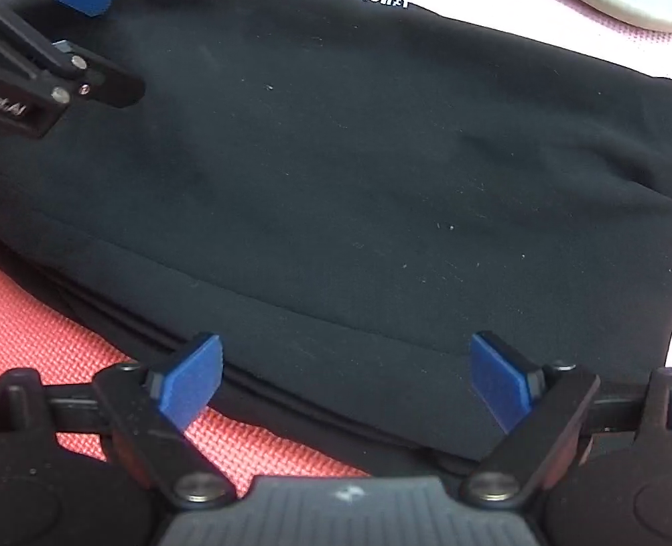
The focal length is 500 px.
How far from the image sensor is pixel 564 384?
87mm

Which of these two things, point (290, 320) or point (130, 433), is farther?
point (290, 320)

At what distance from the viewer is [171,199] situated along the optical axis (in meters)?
0.25

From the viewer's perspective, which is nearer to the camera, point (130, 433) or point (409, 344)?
point (130, 433)

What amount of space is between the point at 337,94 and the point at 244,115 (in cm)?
5.1

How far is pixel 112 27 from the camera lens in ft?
0.86

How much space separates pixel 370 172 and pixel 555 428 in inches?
7.43

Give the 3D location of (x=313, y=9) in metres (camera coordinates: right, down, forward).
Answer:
(-0.014, -0.147, 0.251)

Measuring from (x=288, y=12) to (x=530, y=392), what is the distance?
0.24m

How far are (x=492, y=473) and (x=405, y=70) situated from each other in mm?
234

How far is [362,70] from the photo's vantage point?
0.25 m

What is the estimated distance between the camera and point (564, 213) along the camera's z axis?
0.778 ft

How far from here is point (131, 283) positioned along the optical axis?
24.3cm

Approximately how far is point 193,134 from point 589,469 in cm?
24.3

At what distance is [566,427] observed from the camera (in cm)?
7.3

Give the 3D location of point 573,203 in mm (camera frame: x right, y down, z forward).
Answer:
(123, -35, 236)

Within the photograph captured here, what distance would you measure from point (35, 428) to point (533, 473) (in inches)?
3.14

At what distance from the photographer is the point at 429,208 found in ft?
0.80

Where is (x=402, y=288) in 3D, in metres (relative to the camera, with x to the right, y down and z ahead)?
(0.032, 0.008, 0.240)

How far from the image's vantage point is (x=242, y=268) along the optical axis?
242 millimetres
